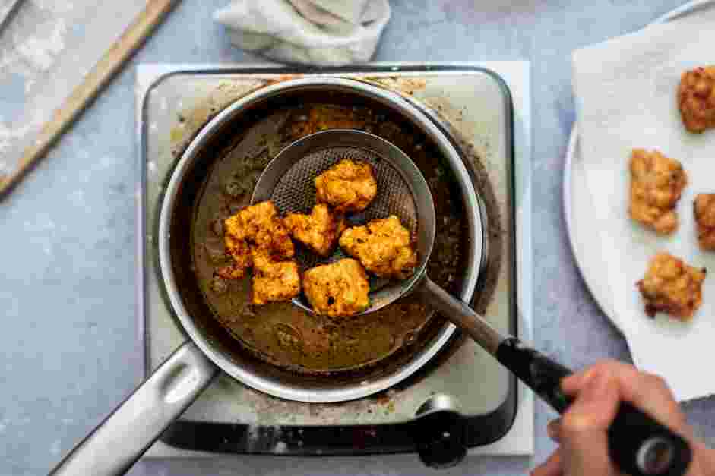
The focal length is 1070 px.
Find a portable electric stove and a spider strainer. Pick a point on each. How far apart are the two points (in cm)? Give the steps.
Portable electric stove: at (440, 380), depth ≈ 69.4 cm
Spider strainer: at (386, 203), depth ≈ 69.8 cm
Difference across the image ≈ 12.0 cm
Depth difference = 69.8 - 69.4 = 0.4 cm
Straight-line distance = √(difference across the image² + depth difference²) = √(12.0² + 0.4²) = 12.0 cm
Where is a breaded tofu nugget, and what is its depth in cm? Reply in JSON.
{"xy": [656, 190], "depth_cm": 72.6}
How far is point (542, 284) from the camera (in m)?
0.760
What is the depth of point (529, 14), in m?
0.761
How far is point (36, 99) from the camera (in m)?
0.767
